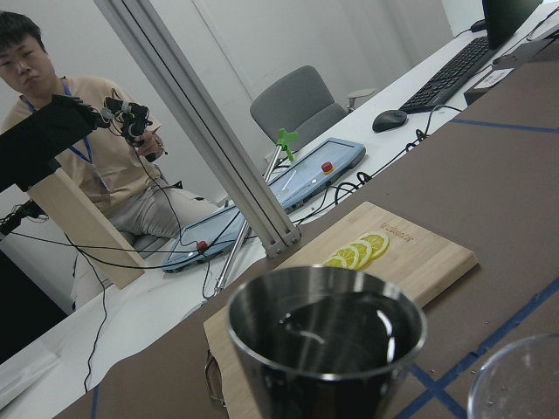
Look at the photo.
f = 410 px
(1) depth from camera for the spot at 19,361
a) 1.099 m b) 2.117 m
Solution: a)
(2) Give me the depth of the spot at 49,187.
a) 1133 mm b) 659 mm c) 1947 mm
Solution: a)
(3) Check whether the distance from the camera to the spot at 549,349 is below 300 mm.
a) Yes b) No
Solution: a)
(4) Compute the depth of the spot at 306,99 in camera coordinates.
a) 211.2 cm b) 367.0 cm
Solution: a)
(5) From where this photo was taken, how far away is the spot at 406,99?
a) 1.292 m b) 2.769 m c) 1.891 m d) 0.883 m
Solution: a)
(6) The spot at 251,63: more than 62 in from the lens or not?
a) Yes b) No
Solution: a)
